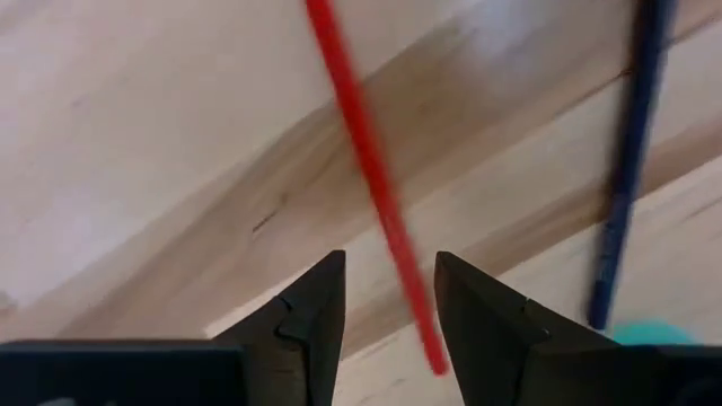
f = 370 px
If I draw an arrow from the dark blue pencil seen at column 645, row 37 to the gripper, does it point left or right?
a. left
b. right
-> a
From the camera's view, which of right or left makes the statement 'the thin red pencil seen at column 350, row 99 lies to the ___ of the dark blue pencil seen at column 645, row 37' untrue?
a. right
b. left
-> a
